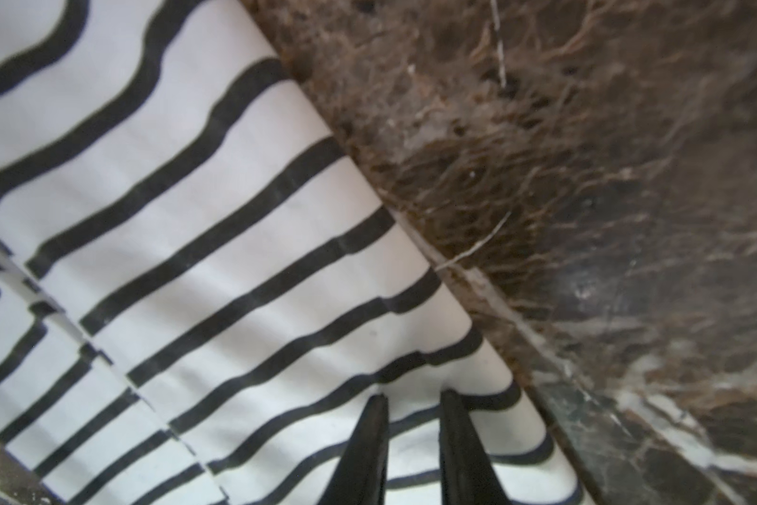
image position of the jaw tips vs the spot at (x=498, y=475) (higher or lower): higher
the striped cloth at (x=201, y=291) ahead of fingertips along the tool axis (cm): 0.6
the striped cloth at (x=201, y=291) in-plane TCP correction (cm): left: 5.7, up: 3.6
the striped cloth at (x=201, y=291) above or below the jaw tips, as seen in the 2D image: above
